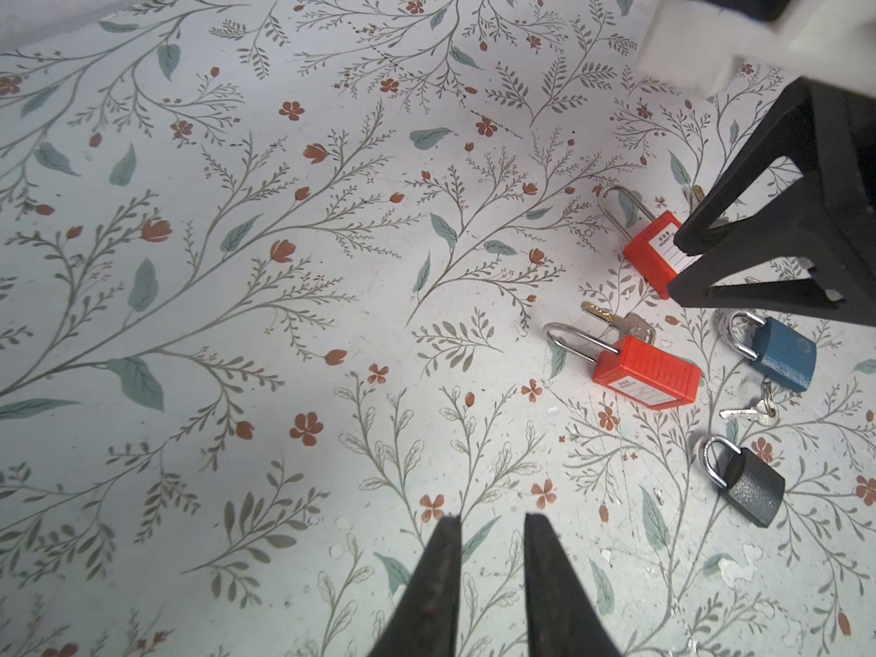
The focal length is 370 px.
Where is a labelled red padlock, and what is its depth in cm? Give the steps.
Location: (639, 370)
Edge pixels: (543, 327), (696, 397)
Size in the image = √((696 - 543)² + (397 - 327)²) = 168 px
True size ≈ 9.5 cm
Distance from the camera = focal length × true size / size in the image = 370 × 9.5 / 168 = 20.9 cm
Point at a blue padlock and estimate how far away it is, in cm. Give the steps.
Location: (781, 352)
Edge pixels: (757, 369), (784, 324)
Size in the image = √((784 - 757)² + (369 - 324)²) = 52 px
True size ≈ 3.7 cm
Distance from the camera = focal length × true size / size in the image = 370 × 3.7 / 52 = 26.3 cm
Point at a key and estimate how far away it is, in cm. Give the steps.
Location: (628, 324)
Edge pixels: (585, 311), (654, 332)
Size in the image = √((654 - 585)² + (332 - 311)²) = 72 px
True size ≈ 5.0 cm
Distance from the camera = focal length × true size / size in the image = 370 × 5.0 / 72 = 25.7 cm
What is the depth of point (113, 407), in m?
0.192
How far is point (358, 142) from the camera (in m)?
0.267
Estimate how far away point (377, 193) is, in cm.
25.6
